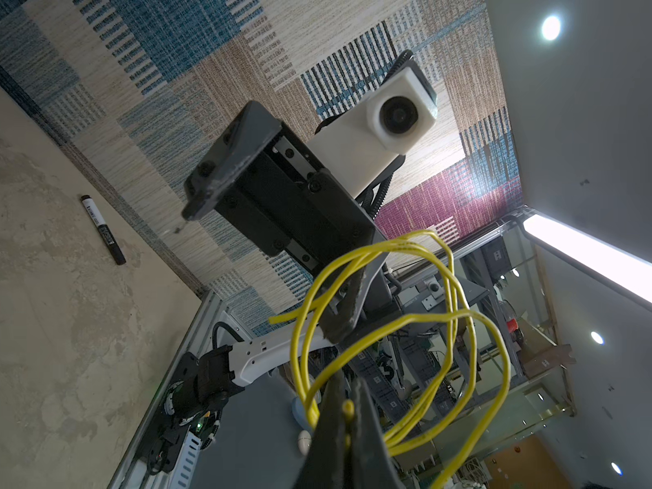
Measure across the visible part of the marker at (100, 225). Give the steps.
True size ≈ 14.9 cm
Endpoints: (84, 195), (122, 263)
Size in the image = √((122 - 84)² + (263 - 195)²) = 78 px
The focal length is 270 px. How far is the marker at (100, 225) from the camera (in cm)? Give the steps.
Distance = focal length · true size / size in the image = 270 · 14.9 / 78 = 51.6 cm
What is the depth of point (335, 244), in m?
0.207
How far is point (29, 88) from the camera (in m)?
0.564
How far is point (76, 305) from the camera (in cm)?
45.2
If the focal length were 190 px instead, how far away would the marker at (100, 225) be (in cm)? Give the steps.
Distance = focal length · true size / size in the image = 190 · 14.9 / 78 = 36.3 cm
